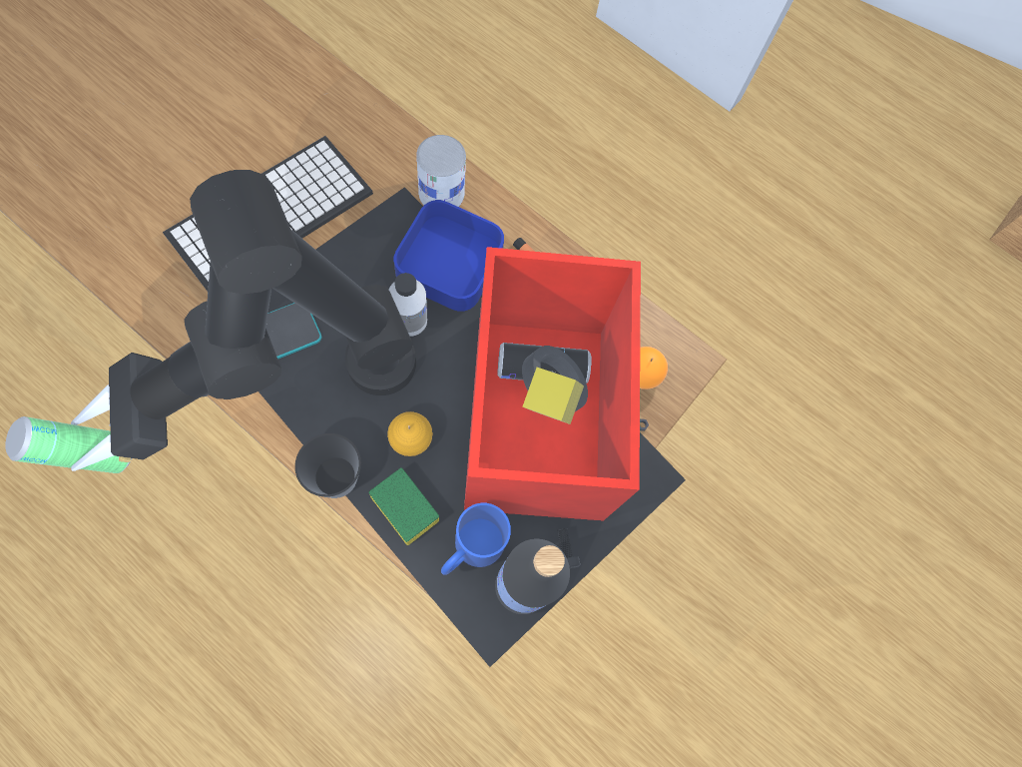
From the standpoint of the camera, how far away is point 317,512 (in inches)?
77.91

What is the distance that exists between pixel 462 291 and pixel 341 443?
0.313 metres

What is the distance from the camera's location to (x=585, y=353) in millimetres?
1145

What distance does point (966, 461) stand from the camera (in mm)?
2164

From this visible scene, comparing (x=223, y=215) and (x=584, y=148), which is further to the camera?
(x=584, y=148)

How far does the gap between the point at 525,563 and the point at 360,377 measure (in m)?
0.407

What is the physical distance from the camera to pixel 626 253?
7.538ft

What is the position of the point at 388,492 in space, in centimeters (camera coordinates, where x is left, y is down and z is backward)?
(16.8, 15.0, -106.9)

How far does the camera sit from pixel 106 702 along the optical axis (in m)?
1.799

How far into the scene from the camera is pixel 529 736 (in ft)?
6.056

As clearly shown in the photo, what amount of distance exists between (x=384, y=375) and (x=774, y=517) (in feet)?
4.403

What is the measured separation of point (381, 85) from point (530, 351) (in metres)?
1.619

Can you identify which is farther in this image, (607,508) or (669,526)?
(669,526)

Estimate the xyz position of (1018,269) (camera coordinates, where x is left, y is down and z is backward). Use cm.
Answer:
(-155.3, -35.0, -238.7)

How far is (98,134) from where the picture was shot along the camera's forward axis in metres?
1.261

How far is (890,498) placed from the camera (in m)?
2.111

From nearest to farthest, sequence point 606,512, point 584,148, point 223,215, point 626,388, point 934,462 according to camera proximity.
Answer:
point 223,215 → point 626,388 → point 606,512 → point 934,462 → point 584,148
